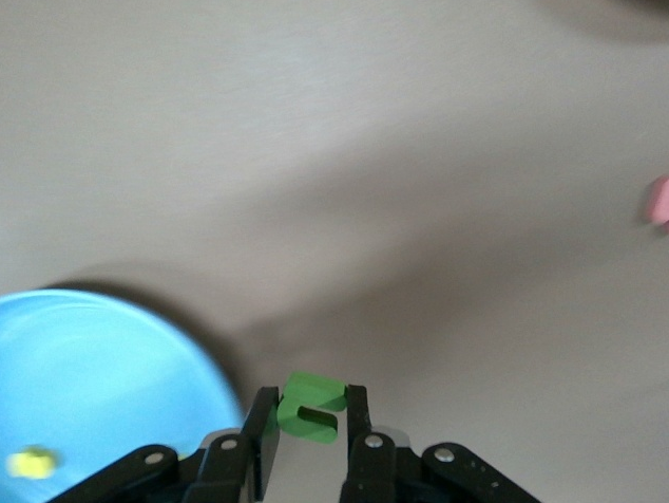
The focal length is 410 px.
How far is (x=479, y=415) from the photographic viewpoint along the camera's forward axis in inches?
10.63

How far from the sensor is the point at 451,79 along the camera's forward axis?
0.22 meters

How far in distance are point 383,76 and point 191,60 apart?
10.2 cm

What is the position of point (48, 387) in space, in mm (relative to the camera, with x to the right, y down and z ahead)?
(-186, 88, 263)

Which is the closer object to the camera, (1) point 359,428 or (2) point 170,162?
(1) point 359,428

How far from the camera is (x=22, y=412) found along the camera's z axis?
0.27m

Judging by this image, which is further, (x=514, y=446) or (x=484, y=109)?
(x=514, y=446)

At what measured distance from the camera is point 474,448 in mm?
277

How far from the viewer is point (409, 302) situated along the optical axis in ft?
0.82

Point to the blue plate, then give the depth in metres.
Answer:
(91, 377), 0.261 metres

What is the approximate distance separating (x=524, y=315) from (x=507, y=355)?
0.03 metres

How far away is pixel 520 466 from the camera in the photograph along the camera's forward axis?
0.920ft

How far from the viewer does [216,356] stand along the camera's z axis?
261 mm

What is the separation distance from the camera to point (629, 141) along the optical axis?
0.22 metres

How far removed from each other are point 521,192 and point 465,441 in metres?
0.17

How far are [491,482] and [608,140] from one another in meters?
0.20

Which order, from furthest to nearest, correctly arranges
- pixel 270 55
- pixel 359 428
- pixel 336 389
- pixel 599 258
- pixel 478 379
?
pixel 478 379 → pixel 599 258 → pixel 270 55 → pixel 336 389 → pixel 359 428

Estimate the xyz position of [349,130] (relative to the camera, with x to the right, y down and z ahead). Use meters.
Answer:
(0.008, -0.066, 0.224)
